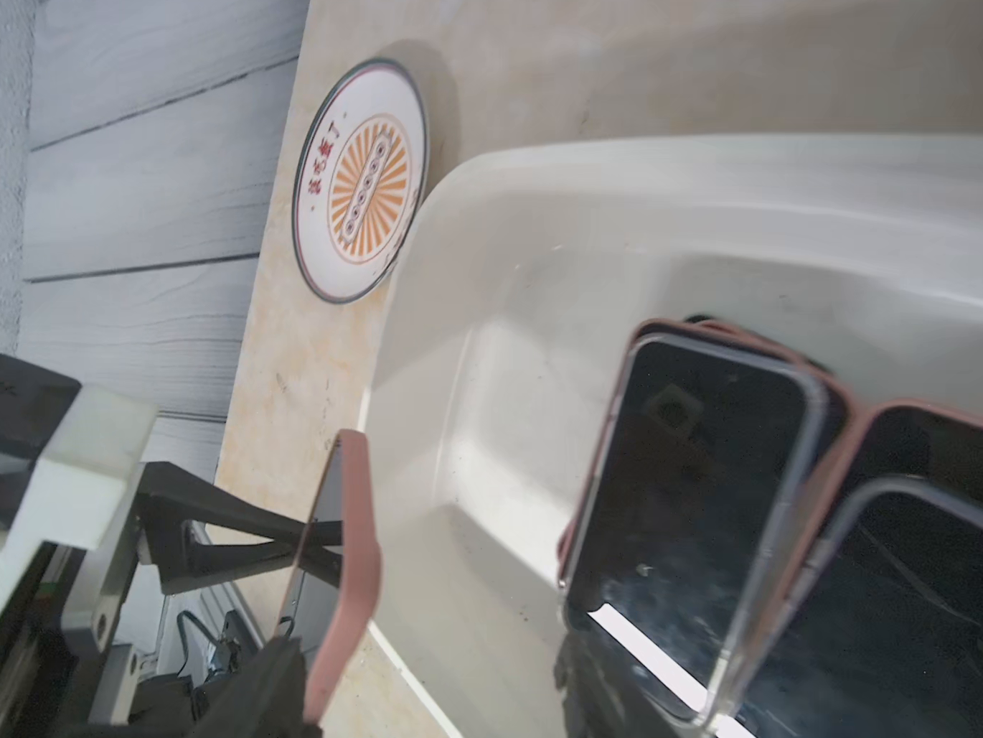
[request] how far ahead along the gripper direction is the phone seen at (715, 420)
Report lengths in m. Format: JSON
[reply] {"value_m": 0.110}
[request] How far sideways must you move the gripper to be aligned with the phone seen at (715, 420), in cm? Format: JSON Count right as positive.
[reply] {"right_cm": 11.7}
